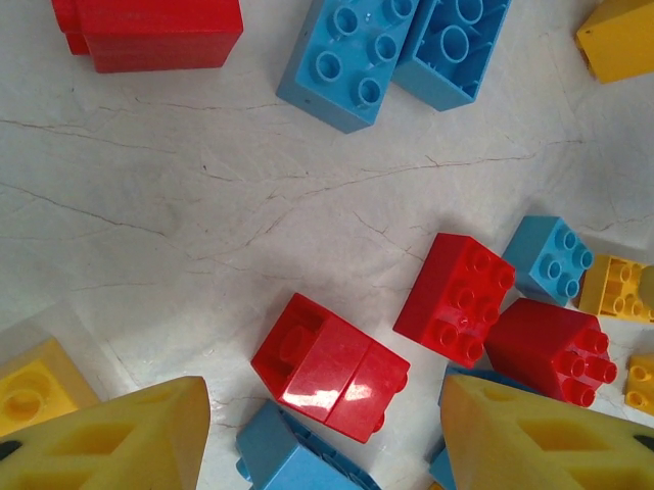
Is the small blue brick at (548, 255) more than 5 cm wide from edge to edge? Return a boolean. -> False
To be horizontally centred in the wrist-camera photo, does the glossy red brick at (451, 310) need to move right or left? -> Left
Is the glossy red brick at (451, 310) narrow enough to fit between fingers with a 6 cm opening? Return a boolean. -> True
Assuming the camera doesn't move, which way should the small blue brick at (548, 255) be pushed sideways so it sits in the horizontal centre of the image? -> Left
